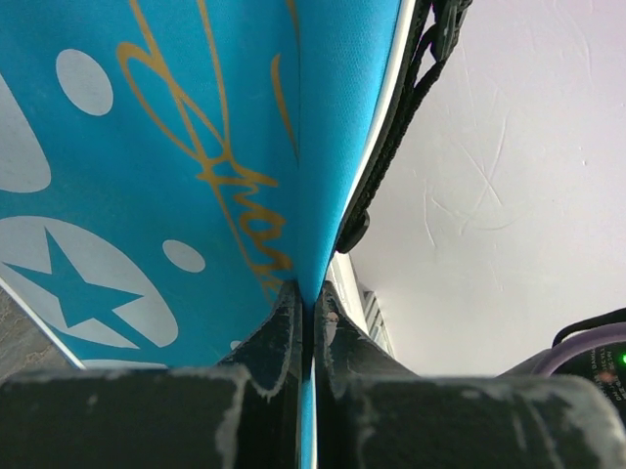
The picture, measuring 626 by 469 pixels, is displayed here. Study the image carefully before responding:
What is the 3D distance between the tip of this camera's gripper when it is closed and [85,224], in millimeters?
87

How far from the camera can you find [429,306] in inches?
31.10

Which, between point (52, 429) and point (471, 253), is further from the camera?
point (471, 253)

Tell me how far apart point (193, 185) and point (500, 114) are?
0.558 meters

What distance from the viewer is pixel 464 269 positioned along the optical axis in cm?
72.5

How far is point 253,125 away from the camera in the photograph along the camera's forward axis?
0.119 metres

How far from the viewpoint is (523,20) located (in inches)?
20.49

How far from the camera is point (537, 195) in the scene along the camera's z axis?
0.620 m

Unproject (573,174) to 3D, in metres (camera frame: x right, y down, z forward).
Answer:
(0.366, -0.085, 0.587)

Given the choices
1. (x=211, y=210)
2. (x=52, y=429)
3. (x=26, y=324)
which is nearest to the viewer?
(x=52, y=429)

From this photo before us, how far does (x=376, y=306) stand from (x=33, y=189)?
72.2cm

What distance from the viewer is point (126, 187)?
0.143m

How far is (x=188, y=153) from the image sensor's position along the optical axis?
130mm

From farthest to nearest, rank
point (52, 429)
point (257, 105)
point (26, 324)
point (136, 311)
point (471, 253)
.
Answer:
point (471, 253) > point (26, 324) > point (136, 311) > point (257, 105) > point (52, 429)

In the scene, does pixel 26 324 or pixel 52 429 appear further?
pixel 26 324

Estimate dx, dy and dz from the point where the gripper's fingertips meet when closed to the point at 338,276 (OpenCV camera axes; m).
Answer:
(0.035, 0.035, 0.404)

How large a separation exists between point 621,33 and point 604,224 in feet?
0.840

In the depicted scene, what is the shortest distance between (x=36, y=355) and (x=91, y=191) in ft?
0.603

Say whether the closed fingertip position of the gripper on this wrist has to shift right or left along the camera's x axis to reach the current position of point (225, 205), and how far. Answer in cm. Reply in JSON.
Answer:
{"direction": "left", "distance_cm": 2.8}

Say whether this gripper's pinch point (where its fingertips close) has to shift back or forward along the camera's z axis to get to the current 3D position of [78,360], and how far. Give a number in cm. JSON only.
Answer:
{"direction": "forward", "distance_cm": 5.9}

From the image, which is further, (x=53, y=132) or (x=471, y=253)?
(x=471, y=253)

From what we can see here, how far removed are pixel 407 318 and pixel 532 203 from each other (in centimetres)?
32.1

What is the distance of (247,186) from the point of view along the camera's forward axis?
5.20 inches

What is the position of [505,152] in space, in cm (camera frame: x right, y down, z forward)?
(27.7, -11.8, 60.5)

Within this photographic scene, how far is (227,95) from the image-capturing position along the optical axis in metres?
0.116

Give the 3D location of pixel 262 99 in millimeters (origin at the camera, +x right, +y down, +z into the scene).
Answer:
(-14, -36, 114)
